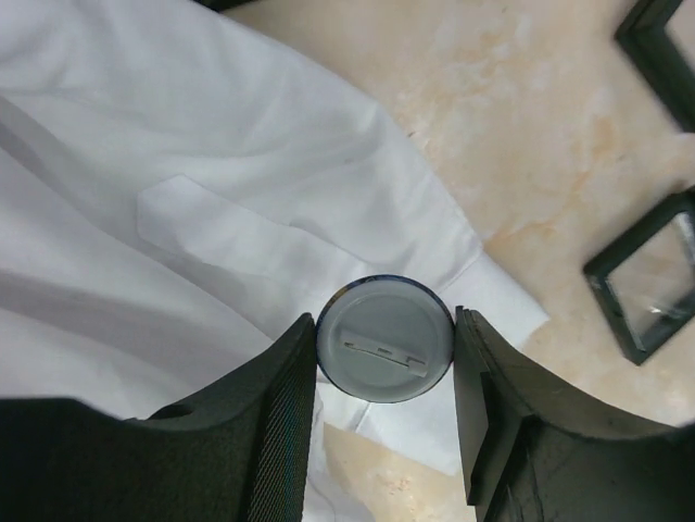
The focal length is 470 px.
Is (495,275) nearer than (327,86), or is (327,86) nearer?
(327,86)

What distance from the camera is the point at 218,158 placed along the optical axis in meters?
0.17

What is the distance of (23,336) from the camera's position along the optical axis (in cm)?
13.1

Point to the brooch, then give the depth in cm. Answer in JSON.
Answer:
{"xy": [384, 338], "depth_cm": 14.1}

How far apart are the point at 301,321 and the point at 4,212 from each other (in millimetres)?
89

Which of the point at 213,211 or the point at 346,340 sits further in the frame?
the point at 213,211

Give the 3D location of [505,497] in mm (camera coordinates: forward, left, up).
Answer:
(83, -29, -43)

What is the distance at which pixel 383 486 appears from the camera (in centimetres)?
23.5

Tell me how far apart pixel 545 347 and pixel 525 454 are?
18.6cm

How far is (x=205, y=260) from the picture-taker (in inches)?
6.89

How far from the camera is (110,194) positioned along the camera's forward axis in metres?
0.16

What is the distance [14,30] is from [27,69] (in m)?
0.02

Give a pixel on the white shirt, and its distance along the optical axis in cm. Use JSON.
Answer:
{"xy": [121, 162], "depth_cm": 16.7}

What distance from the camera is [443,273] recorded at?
20.7 centimetres

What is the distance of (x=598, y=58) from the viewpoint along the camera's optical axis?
20.7 centimetres

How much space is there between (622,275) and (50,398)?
26.5 cm

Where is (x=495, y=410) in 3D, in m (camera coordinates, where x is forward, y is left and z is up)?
(0.090, -0.029, -0.029)

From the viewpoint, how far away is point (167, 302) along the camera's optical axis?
0.15 m

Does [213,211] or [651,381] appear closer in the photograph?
[213,211]
